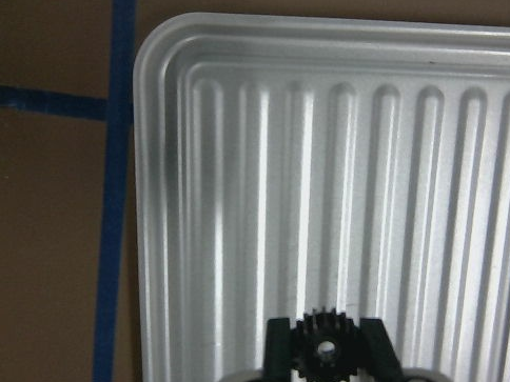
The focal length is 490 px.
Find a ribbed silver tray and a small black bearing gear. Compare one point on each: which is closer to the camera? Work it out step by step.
Ribbed silver tray: at (381, 168), depth ~ 22.8 cm
Small black bearing gear: at (325, 341), depth ~ 14.2 cm
Compare the depths: 14.2 < 22.8
Closer: small black bearing gear
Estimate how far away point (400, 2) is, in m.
0.22
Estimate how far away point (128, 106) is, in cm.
22.0
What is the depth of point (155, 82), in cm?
21.4
